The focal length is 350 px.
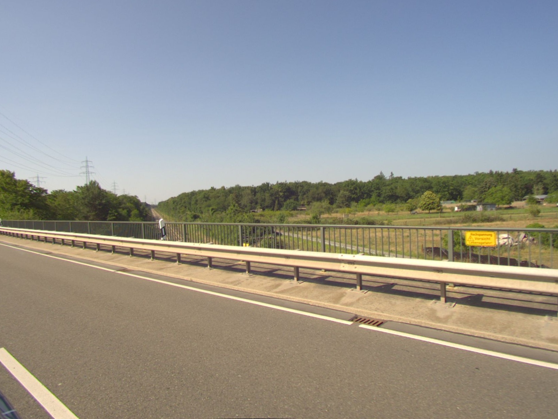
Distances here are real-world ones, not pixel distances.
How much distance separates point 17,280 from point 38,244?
10893mm

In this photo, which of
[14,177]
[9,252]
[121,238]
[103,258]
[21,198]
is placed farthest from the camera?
[14,177]

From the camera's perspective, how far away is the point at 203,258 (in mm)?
8203

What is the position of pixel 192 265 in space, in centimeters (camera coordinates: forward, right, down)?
(995, -254, 159)

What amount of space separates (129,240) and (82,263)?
1.77 meters

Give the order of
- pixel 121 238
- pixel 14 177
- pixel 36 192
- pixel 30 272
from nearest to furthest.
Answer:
pixel 30 272
pixel 121 238
pixel 36 192
pixel 14 177

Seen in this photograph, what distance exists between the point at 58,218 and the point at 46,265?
65.2m

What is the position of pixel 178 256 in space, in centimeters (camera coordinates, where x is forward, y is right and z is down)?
(882, -261, 119)

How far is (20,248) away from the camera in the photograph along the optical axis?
59.4 feet

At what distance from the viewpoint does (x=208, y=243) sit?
991 centimetres

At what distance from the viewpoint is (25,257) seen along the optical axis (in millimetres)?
14547

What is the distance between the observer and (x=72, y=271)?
1031 cm

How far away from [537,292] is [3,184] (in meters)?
64.8

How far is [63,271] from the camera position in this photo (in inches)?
404

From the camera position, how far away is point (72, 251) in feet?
47.4

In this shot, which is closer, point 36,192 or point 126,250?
point 126,250

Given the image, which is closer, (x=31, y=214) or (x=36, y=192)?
(x=31, y=214)

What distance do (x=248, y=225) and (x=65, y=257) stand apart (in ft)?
205

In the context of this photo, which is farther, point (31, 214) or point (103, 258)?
point (31, 214)

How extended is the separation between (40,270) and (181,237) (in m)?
4.66

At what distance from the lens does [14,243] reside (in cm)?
2135

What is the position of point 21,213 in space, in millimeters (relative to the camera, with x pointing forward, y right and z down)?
(48744, -37926, 651)

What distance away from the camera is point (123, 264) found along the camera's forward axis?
10857 millimetres
